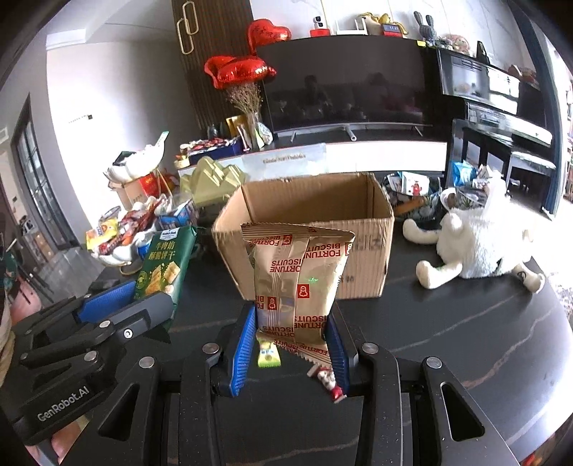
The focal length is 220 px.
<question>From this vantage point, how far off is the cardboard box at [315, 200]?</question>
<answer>about 0.39 m</answer>
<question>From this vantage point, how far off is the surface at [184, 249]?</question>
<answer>about 0.14 m</answer>
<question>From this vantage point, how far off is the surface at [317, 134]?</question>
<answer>about 1.43 m</answer>
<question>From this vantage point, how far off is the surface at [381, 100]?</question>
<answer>about 1.23 m</answer>
